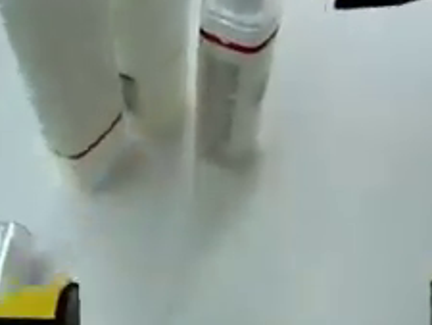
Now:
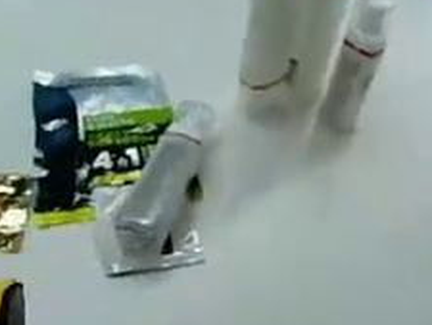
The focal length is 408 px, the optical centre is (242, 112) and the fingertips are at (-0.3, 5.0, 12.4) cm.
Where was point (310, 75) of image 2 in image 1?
[162, 90]
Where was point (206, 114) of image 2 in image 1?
[15, 238]
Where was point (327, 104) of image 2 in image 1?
[204, 131]
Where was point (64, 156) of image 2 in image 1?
out of view
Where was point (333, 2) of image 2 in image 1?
out of view
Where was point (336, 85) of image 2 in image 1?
[208, 97]
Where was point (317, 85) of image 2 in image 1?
[179, 100]
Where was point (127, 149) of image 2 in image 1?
out of view
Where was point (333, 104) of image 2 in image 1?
[212, 135]
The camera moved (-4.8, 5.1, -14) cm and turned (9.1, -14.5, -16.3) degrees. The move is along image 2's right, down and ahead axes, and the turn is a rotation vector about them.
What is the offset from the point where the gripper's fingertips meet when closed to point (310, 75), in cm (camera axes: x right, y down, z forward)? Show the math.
Match in image 1: (162, 90)
Lens distortion: small
Corrected for the turn = (162, 90) rotated by (-9.1, 14.5, 16.3) degrees = (265, 148)
Parallax in y = 148 − 75 = 73 px
Pixels from centre = 148 − 112 = 36 px
Depth = (focal length × move down − pixels from centre × move ahead) ÷ parallax = (408 × 5.1 − 36 × (-14)) ÷ 73 = (2080.8 − (-504)) ÷ 73 = 2584.8 ÷ 73 = 35.4 cm
Right of the camera = (x − centre x) × depth ÷ focal length = (310 − 242) × 35.4 ÷ 408 = 5.9 cm
Down from the camera = (y − centre y) × depth ÷ focal length = (75 − 112) × 35.4 ÷ 408 = -3.2 cm
From the fingertips = (right, down, depth) − fingertips = (5.9, -3.2, 35.4) − (-0.3, 5.0, 12.4) = (6.2, -8.2, 23.0) cm
Between the fingers? no
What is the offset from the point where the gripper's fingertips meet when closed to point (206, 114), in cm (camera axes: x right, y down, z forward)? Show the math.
Match in image 1: (15, 238)
Lens distortion: large, but it has little effect on this depth
Corrected for the turn = (15, 238) rotated by (-9.1, 14.5, 16.3) degrees = (95, 242)
Parallax in y = 242 − 114 = 128 px
Pixels from centre = 242 − 112 = 130 px
Depth = (focal length × move down − pixels from centre × move ahead) ÷ parallax = (408 × 5.1 − 130 × (-14)) ÷ 128 = (2080.8 − (-1820)) ÷ 128 = 3900.8 ÷ 128 = 30.5 cm
Right of the camera = (x − centre x) × depth ÷ focal length = (206 − 242) × 30.5 ÷ 408 = -2.7 cm
Down from the camera = (y − centre y) × depth ÷ focal length = (114 − 112) × 30.5 ÷ 408 = 0.1 cm
From the fingertips = (right, down, depth) − fingertips = (-2.7, 0.1, 30.5) − (-0.3, 5.0, 12.4) = (-2.4, -4.9, 18.1) cm
Between the fingers? no
